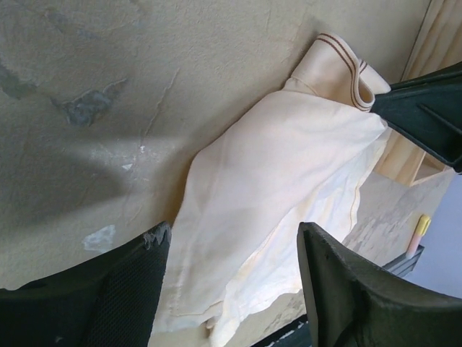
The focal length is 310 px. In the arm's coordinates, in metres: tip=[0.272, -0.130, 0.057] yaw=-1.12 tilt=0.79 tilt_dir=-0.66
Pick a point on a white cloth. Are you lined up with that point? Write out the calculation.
White cloth: at (278, 175)
Going straight down, the gripper lands at: (192, 194)
Error right in the picture ≈ 0.051 m
Error up in the picture ≈ 0.001 m
Picture right, in the arm's axes = (cos(yaw), sin(yaw)) = (cos(-1.12), sin(-1.12)) = (0.436, -0.900)
Picture up, in the arm's axes = (-sin(yaw), cos(yaw)) = (0.900, 0.436)
Move = error right × picture right + error up × picture up = 0.051 × (0.436, -0.900) + 0.001 × (0.900, 0.436) = (0.023, -0.045) m
New position = tip + move = (0.272, -0.130) + (0.023, -0.045) = (0.295, -0.175) m
Length of the move = √(0.023² + (-0.045)²) = 0.051 m
Lined up (within 0.02 m)? 0.051 ≥ 0.02, so no
